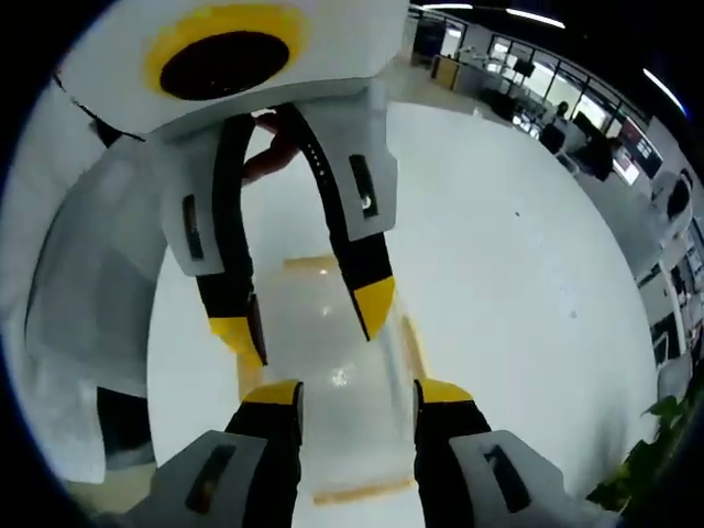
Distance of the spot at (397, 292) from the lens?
25.3 cm
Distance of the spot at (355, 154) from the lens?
8.0 cm
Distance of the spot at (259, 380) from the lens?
19.4 cm
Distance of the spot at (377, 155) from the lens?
8.1 cm
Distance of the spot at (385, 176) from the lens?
8.7 cm
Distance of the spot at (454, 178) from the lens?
37.7 cm
